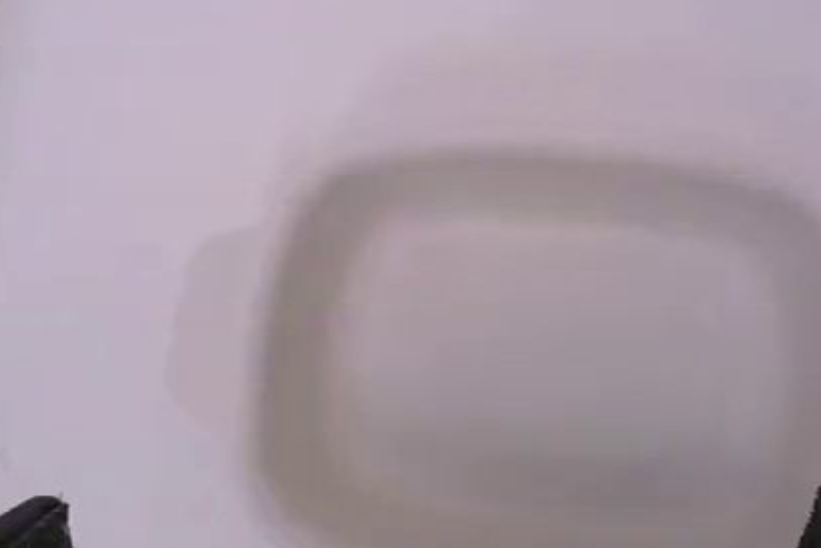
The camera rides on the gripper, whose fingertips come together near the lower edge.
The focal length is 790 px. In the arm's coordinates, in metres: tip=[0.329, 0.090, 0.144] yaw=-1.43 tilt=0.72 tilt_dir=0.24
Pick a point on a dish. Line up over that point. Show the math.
Dish: pixel (555, 340)
Going straight down, the gripper lands at: (492, 486)
Offset right in the picture ≈ 0.023 m
Offset up in the picture ≈ 0.049 m
Picture right, in the arm's axes = (cos(yaw), sin(yaw)) = (cos(-1.43), sin(-1.43)) = (0.140, -0.990)
Picture up, in the arm's axes = (-sin(yaw), cos(yaw)) = (0.990, 0.140)
Move = offset right × picture right + offset up × picture up = 0.023 × (0.140, -0.990) + 0.049 × (0.990, 0.140) = (0.052, -0.016) m
Target = tip + move = (0.329, 0.090) + (0.052, -0.016) = (0.381, 0.074) m
Distance to move = √(0.052² + (-0.016)²) = 0.054 m
Lined up already (within 0.02 m)? 0.054 ≥ 0.02, so no
